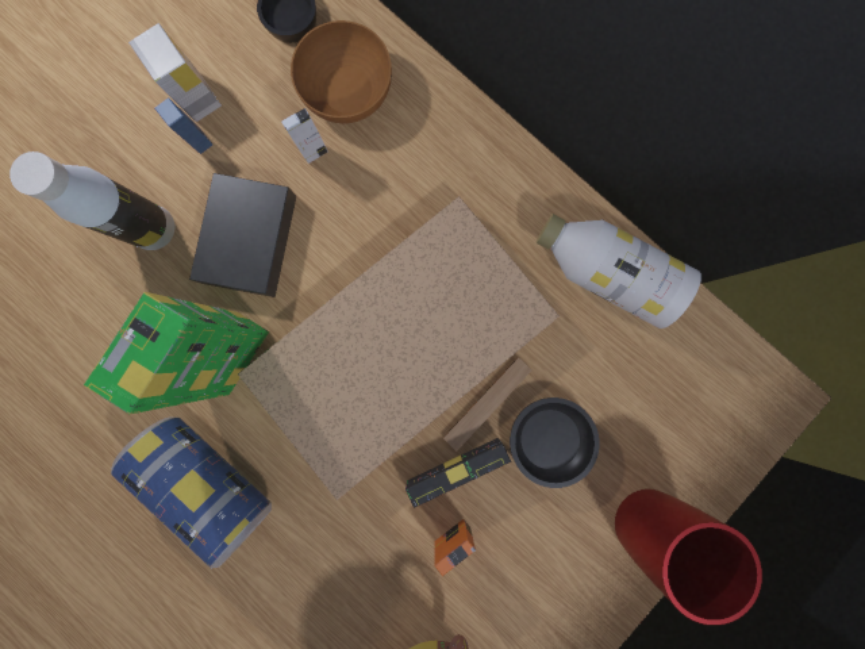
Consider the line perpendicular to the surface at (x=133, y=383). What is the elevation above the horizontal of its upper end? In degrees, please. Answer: 90
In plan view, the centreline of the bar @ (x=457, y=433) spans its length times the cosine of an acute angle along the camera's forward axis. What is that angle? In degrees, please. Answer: 43
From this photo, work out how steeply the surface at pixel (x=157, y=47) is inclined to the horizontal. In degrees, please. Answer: 0
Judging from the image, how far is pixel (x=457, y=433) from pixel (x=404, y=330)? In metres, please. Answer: 0.109
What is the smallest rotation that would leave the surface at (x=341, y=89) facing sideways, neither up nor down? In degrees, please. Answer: 90
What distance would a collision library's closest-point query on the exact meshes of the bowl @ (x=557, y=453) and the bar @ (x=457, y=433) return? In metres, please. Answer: 0.018
